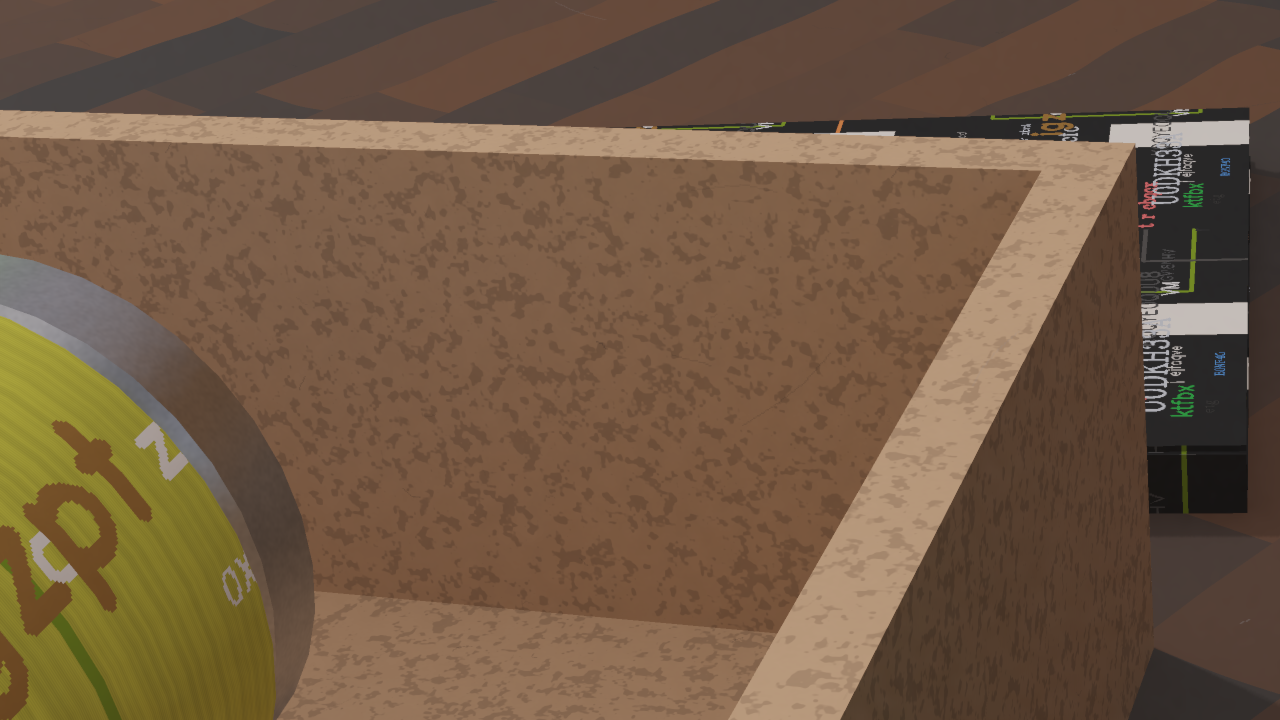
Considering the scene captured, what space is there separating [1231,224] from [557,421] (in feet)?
0.492

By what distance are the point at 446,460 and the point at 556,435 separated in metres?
0.018

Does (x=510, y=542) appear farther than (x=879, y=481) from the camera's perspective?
Yes

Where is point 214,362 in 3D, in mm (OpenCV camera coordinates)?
(-62, 0, 424)

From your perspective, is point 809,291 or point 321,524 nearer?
point 809,291

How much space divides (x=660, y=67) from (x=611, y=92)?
0.054 feet

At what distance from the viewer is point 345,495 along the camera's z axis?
1.401 ft

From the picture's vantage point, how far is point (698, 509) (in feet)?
1.336

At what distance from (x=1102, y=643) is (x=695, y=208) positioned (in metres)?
0.077

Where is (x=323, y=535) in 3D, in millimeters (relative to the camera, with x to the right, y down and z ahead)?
(-47, 26, 432)

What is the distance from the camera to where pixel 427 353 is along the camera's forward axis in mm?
411

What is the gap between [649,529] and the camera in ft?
1.350

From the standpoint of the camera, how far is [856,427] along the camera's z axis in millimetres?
392

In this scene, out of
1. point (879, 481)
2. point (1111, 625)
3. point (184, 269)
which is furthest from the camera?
point (184, 269)

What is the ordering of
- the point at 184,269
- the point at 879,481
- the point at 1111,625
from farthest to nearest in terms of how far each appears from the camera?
the point at 184,269 → the point at 1111,625 → the point at 879,481

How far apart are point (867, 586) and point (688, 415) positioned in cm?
12.3

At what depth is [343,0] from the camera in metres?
0.702

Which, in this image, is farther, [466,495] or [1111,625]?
[466,495]

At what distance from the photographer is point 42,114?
42.6 cm

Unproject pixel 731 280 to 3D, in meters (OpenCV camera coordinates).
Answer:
(0.012, -0.011, 0.389)

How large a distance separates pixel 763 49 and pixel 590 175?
25.6 cm

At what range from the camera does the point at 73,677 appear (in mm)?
306

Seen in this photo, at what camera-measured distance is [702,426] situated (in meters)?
0.401
